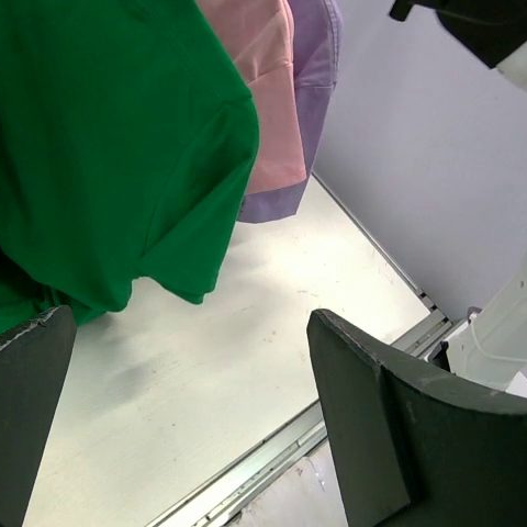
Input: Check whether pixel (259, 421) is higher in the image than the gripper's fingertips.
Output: no
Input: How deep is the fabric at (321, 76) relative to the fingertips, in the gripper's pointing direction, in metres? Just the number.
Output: 0.381
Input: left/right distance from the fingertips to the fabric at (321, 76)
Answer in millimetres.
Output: right by 131
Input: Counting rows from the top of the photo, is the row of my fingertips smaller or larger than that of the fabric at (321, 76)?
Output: larger
